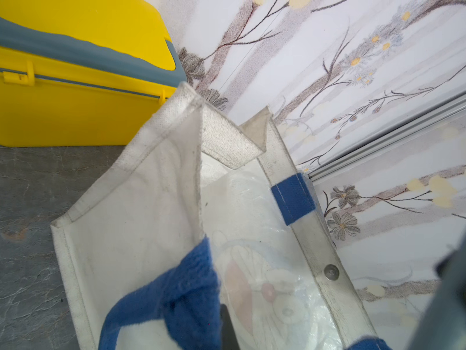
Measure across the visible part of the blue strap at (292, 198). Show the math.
Actual size ≈ 4.3 cm
Opposite edges: (284, 179), (301, 216)
Apparent size = √((301 − 284)² + (216 − 179)²) = 41 px
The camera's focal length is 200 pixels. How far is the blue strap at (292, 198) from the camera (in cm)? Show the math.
Distance = focal length × actual size ÷ apparent size = 200 × 4.3 ÷ 41 = 21.0 cm
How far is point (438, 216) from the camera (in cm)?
55.4
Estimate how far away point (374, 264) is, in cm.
65.1
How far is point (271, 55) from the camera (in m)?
0.433
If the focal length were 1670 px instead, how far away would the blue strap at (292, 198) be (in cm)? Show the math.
Distance = focal length × actual size ÷ apparent size = 1670 × 4.3 ÷ 41 = 175.1 cm
